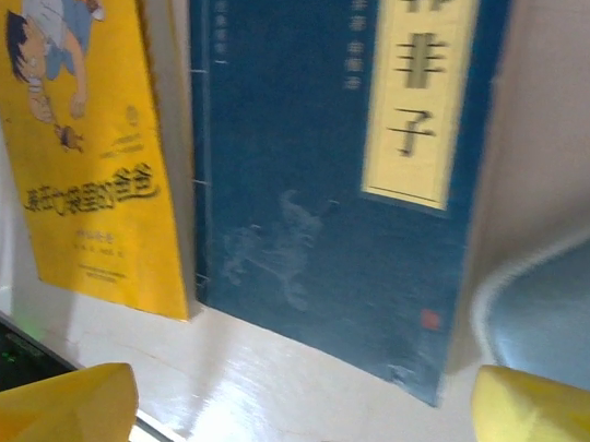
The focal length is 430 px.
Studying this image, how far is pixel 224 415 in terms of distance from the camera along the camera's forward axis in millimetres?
252

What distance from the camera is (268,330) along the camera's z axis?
21.6 centimetres

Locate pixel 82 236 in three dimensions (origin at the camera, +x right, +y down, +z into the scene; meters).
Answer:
(-0.125, 0.009, 0.252)

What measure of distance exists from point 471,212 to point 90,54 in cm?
18.6

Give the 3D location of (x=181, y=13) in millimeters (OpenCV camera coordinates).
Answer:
(-50, -92, 191)

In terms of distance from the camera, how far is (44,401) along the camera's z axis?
73mm

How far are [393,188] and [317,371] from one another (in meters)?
0.105

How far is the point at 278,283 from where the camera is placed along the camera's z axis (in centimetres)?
19.2

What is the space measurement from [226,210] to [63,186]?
0.380 ft

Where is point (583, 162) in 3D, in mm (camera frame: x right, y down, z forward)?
(90, -18, 132)

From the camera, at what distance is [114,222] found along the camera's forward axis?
23.2 cm

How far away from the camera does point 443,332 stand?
0.494 ft

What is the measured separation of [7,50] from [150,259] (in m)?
0.145

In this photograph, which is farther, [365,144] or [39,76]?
[39,76]

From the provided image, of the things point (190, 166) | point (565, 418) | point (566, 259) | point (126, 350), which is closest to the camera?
point (565, 418)

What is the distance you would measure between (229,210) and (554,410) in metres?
0.150

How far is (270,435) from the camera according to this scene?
0.237m

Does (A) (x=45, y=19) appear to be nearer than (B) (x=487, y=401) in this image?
No

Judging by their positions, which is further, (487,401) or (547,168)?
(547,168)

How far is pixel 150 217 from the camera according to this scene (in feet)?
0.707

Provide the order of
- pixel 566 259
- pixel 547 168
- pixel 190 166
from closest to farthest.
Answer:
pixel 566 259, pixel 547 168, pixel 190 166

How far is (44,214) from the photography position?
0.268 metres
